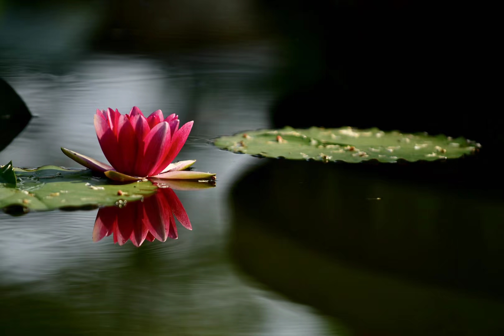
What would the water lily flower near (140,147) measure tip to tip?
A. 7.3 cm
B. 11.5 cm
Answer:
B.
